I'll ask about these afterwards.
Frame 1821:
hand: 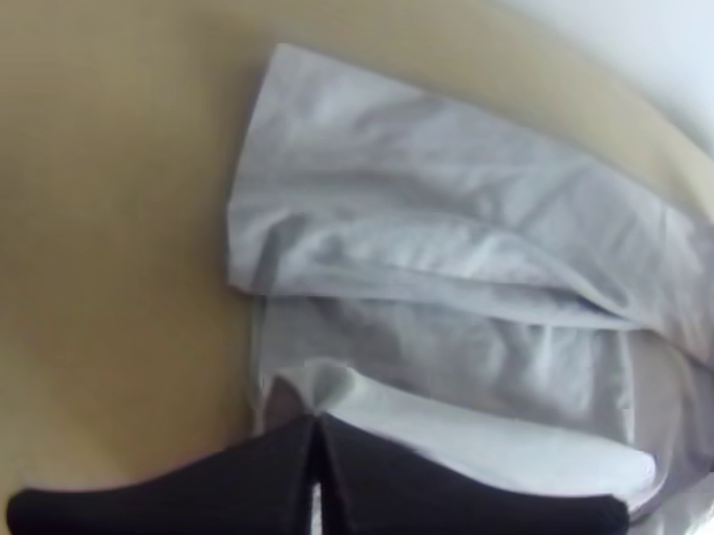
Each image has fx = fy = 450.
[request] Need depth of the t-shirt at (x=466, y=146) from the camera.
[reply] Approx. 0.279 meters
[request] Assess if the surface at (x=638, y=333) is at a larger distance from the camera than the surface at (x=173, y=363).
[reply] Yes
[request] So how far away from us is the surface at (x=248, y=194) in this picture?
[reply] Approx. 0.225 meters
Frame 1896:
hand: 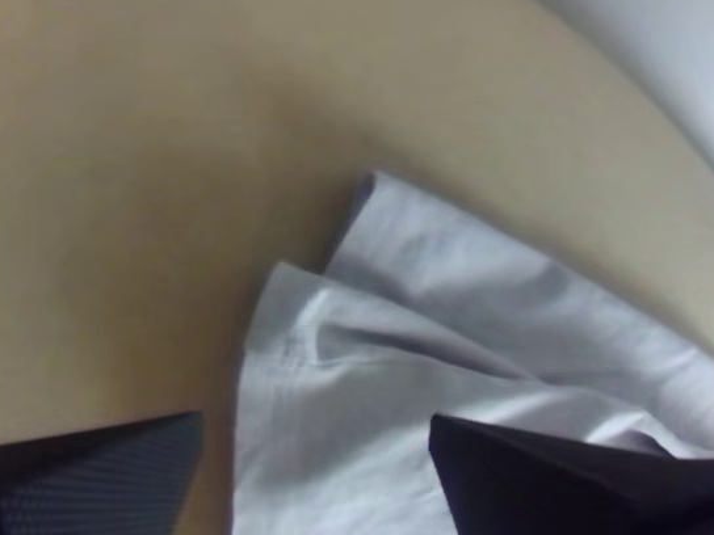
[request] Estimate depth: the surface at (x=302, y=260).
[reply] Approx. 0.178 meters
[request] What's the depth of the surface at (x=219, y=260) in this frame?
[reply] Approx. 0.168 meters
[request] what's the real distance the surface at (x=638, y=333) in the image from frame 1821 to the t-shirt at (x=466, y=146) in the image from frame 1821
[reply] Approx. 0.198 meters
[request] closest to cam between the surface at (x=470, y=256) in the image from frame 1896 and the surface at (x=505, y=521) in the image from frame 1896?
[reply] The surface at (x=505, y=521) in the image from frame 1896
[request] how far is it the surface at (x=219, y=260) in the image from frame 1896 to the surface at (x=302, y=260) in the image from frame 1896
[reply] Approx. 0.032 meters
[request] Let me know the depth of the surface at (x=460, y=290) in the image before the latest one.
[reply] Approx. 0.240 meters
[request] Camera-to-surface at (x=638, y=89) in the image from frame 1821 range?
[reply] Approx. 0.556 meters
